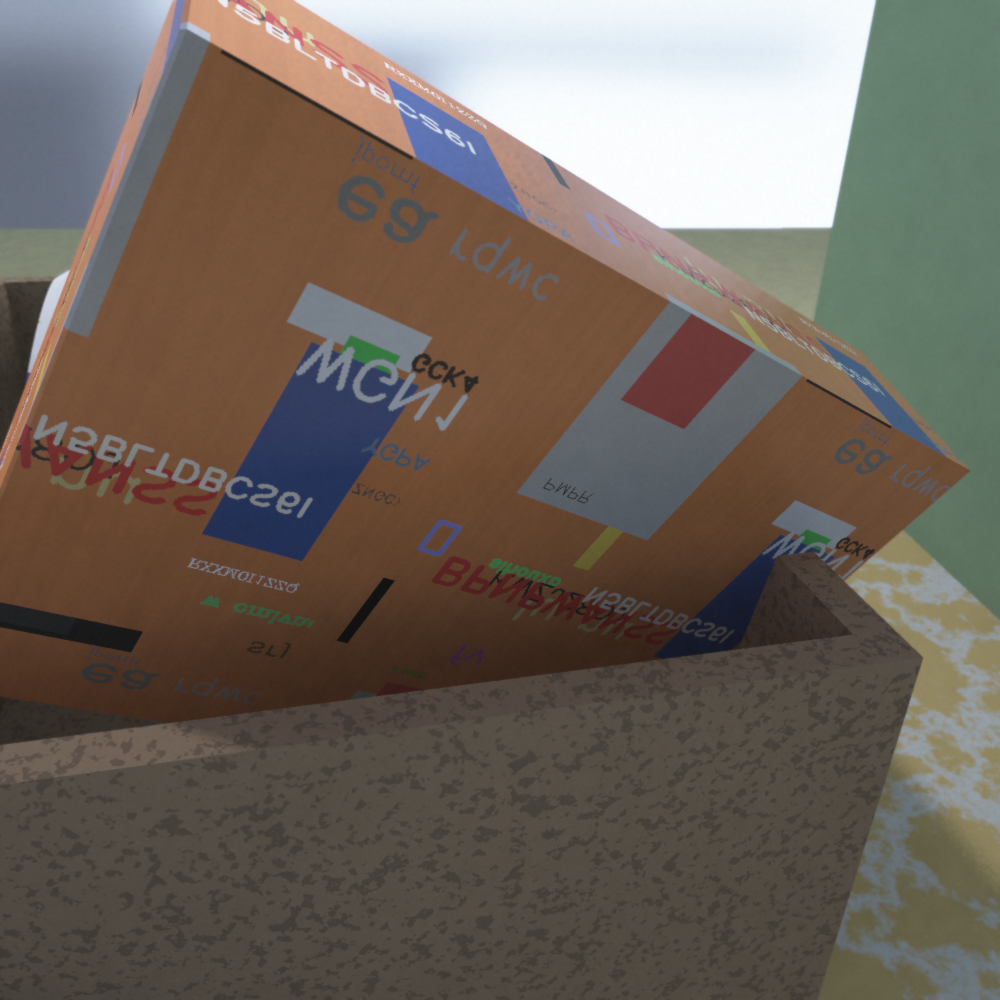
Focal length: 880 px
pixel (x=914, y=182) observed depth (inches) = 23
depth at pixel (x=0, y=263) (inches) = 149
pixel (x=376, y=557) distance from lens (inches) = 8
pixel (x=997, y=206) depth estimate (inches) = 20
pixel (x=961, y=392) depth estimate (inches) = 21
